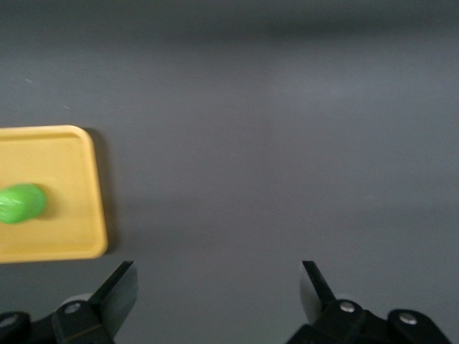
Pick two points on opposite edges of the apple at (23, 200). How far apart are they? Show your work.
Real size ≈ 7.5 cm
Edges: (23, 183), (23, 221)
Apparent size = 221 − 183 = 38 px
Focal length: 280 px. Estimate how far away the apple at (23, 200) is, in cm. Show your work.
Distance = focal length × real size / apparent size = 280 × 7.5 / 38 = 55.3 cm
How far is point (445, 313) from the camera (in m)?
0.612
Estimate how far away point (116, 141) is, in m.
0.537
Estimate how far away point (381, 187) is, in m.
0.558
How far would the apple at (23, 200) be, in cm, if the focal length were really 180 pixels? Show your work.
Distance = focal length × real size / apparent size = 180 × 7.5 / 38 = 35.5 cm
